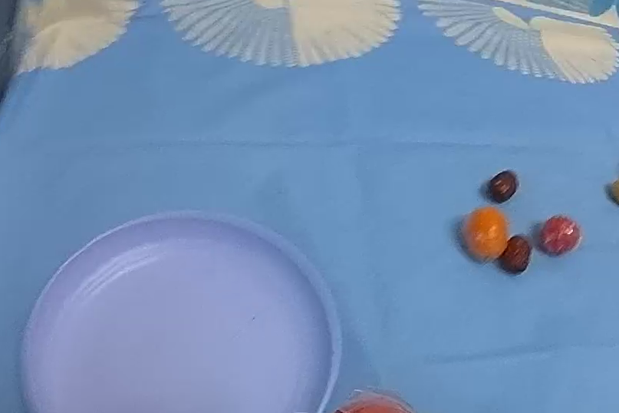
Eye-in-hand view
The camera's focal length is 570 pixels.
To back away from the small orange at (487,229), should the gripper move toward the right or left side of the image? left
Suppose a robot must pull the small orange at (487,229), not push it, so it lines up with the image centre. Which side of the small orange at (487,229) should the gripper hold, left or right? left
